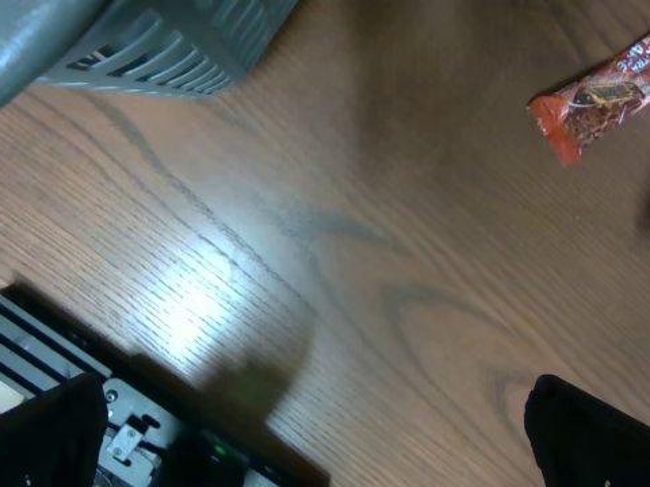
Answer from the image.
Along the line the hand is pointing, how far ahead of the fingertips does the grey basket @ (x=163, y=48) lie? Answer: 8.4 centimetres.
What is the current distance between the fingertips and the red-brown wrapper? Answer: I estimate 31.0 centimetres.
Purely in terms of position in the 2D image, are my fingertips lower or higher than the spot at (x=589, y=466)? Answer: In the 2D image, the fingertips appear higher than the spot at (x=589, y=466).
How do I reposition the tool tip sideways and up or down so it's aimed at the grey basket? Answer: Go 4.8 centimetres left and 6.7 centimetres up.
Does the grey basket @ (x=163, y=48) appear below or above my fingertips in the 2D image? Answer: In the 2D image, the grey basket @ (x=163, y=48) is above the fingertips.
